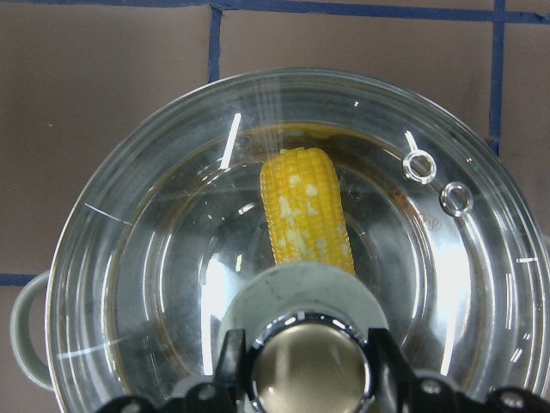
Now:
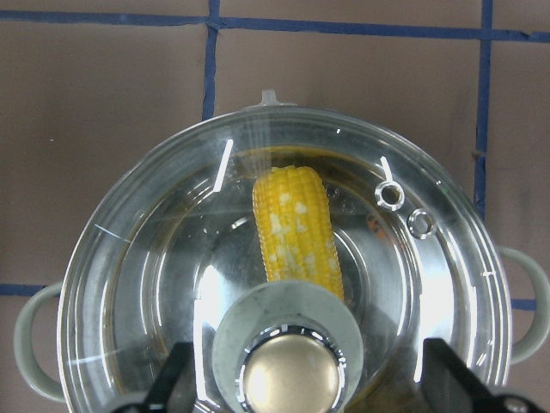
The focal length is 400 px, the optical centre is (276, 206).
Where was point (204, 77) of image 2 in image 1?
[208, 60]
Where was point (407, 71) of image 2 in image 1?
[418, 54]
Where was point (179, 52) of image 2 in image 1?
[182, 35]
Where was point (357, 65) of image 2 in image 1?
[367, 48]
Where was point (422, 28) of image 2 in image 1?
[433, 10]
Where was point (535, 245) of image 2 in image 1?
out of view
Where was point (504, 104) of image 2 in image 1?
[518, 88]
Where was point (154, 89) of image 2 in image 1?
[156, 73]
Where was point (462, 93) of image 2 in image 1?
[475, 77]
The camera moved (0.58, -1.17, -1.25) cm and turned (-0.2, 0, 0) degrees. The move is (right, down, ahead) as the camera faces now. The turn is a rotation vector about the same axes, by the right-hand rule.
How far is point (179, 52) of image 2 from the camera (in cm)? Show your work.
Match in image 1: (182, 35)
Lens distortion: small
With the camera's turn undone = (182, 35) rotated by (0.2, 0, 0) degrees = (182, 33)
Shift in y = 33 - 52 = -19 px
Pixels from centre = 33 - 206 = -173 px
Depth = (focal length × move down - pixels from centre × move ahead) / shift = (400 × (-1.17) - (-173) × (-1.25)) / (-19) = (-468 - 216.25) / (-19) = -684.25 / (-19) = 36.0 cm
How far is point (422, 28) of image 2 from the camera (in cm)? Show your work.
Match in image 1: (433, 10)
Lens distortion: small
With the camera's turn undone = (433, 10) rotated by (0.2, 0, 0) degrees = (433, 8)
Shift in y = 8 - 28 = -20 px
Pixels from centre = 8 - 206 = -198 px
Depth = (focal length × move down - pixels from centre × move ahead) / shift = (400 × (-1.17) - (-198) × (-1.25)) / (-20) = (-468 - 247.5) / (-20) = -715.5 / (-20) = 35.8 cm
